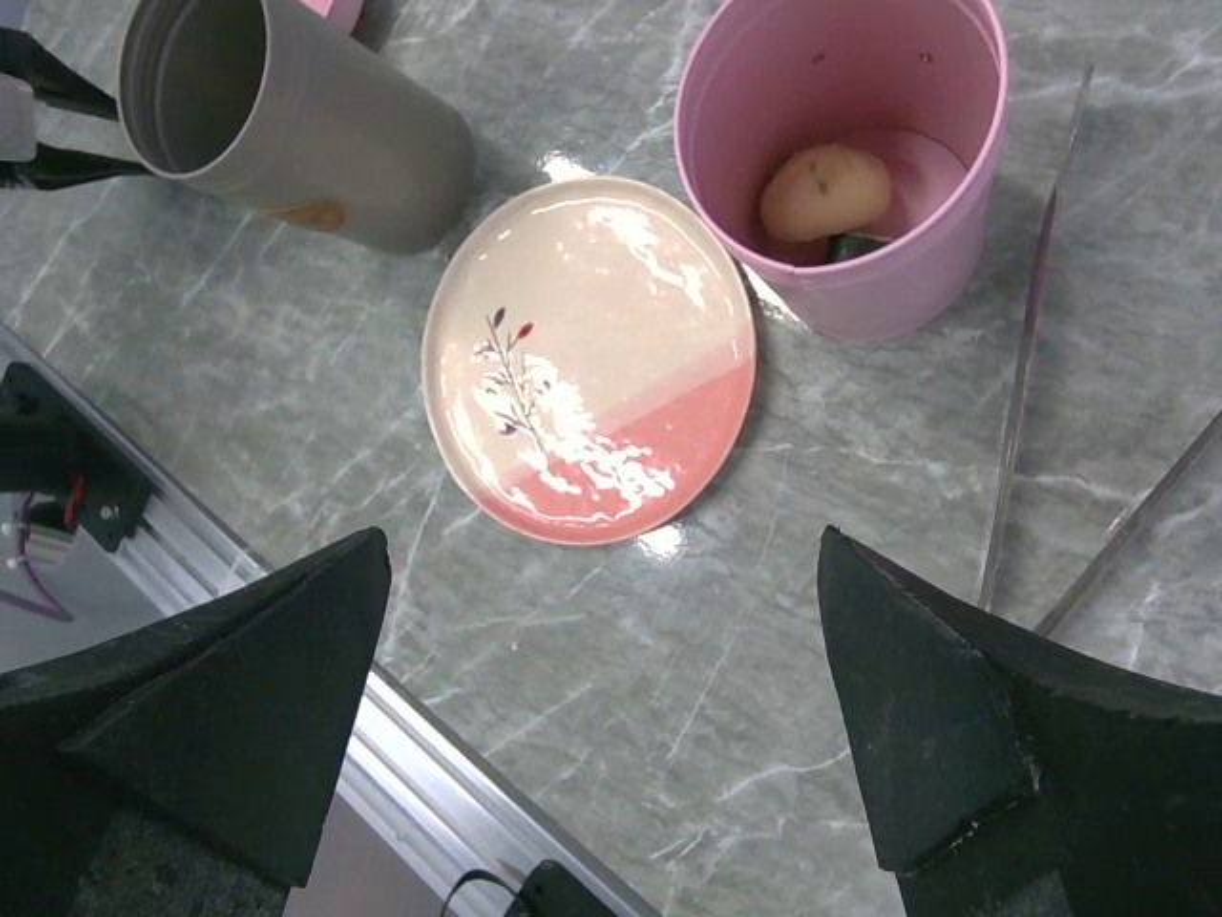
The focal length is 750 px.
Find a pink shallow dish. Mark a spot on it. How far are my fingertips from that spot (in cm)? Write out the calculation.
Where the fingertips would meet: pixel (598, 547), depth ≈ 14.9 cm
Pink shallow dish: pixel (587, 362), depth ≈ 43.1 cm
Forward = object depth − fingertip depth = 43.1 − 14.9 = 28.2 cm
Right of the fingertips ≈ -1.6 cm
Down from the fingertips ≈ -7.1 cm
Distance = √(forward² + right² + down²) = √(28.2² + (-1.6)² + (-7.1)²) = 29.1 cm
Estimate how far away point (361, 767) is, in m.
0.50
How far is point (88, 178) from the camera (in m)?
0.50
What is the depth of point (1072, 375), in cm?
34.4
